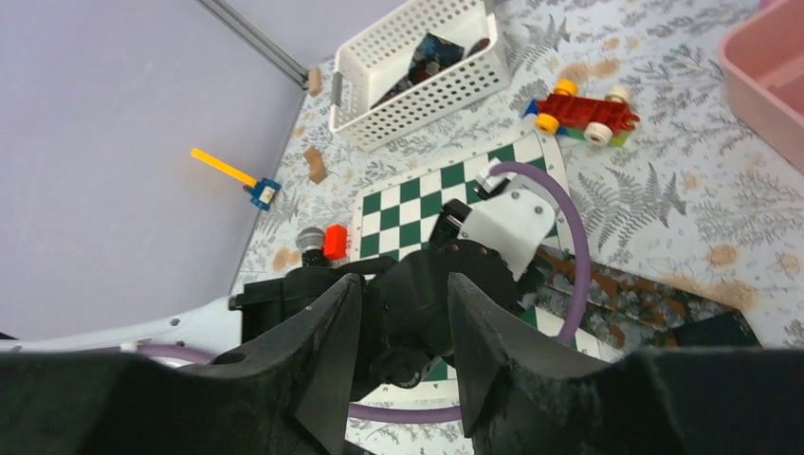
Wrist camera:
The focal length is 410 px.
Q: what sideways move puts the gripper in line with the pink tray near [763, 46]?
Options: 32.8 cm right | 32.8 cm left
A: 32.8 cm right
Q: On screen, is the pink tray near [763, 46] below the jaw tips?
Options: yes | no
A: no
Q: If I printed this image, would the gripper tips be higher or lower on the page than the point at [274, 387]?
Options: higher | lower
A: higher
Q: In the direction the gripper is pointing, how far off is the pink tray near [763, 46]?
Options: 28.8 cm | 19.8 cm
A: 28.8 cm
